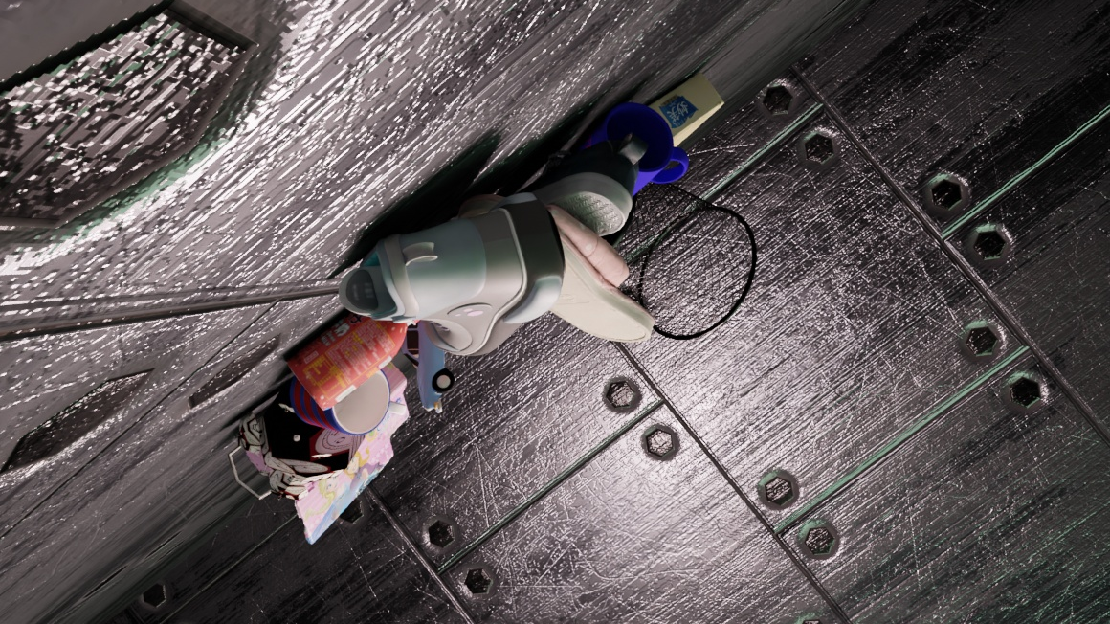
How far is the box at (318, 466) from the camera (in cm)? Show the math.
Opposite edges: (389, 364), (270, 494)
Real size across the view ≈ 22.2 cm
Apparent size = √((389 - 270)² + (494 - 364)²) = 176 px
Focal length ≈ 880 px
Depth = focal length × real size / apparent size = 880 × 22.2 / 176 = 111.0 cm
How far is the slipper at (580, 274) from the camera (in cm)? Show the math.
Opposite edges: (462, 207), (648, 337)
Real size across the view ≈ 21.6 cm
Apparent size = √((648 - 462)² + (337 - 207)²) = 227 px
Depth = focal length × real size / apparent size = 880 × 21.6 / 227 = 83.7 cm
